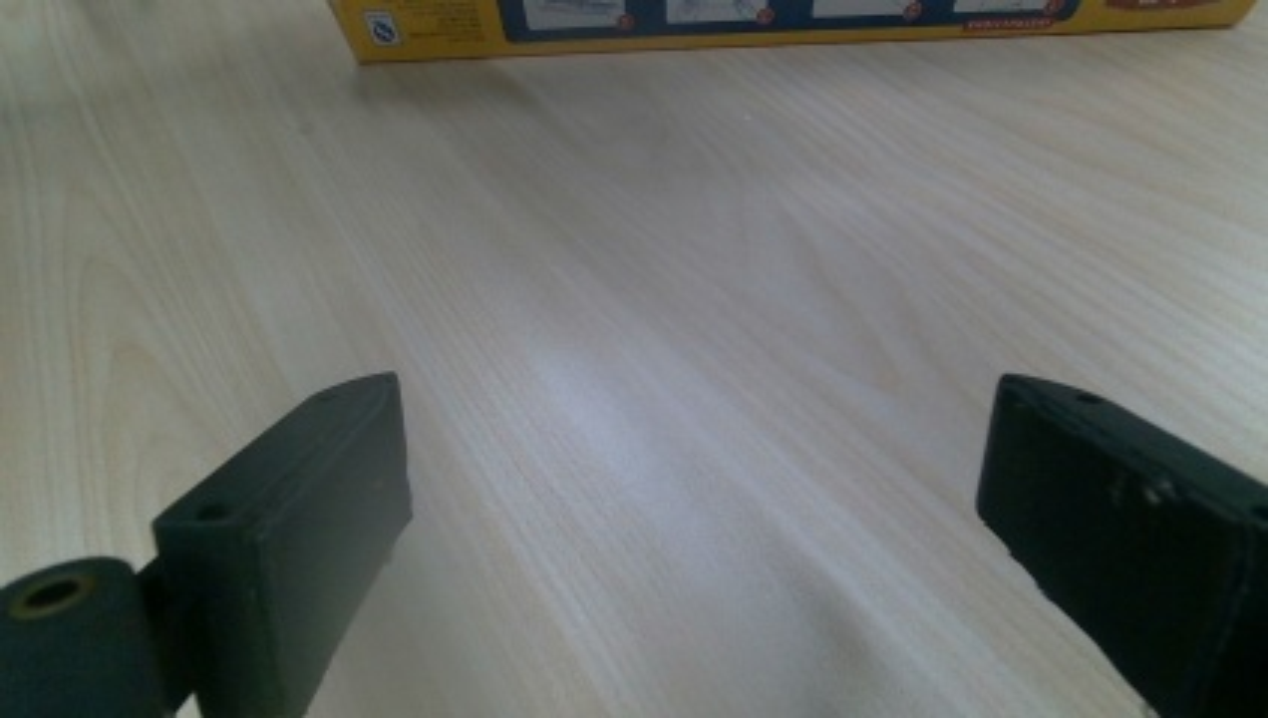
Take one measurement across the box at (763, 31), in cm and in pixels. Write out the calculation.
Real size ~ 28.6 cm
Edges: (345, 31), (1105, 31)
Apparent size = 1105 - 345 = 760 px
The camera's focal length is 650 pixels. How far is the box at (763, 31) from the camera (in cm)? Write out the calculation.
Depth = focal length * real size / apparent size = 650 * 28.6 / 760 = 24.5 cm
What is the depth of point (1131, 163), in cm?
20.6
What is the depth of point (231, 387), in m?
0.18
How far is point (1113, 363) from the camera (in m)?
0.17
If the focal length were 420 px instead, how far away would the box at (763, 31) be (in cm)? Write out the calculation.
Depth = focal length * real size / apparent size = 420 * 28.6 / 760 = 15.8 cm
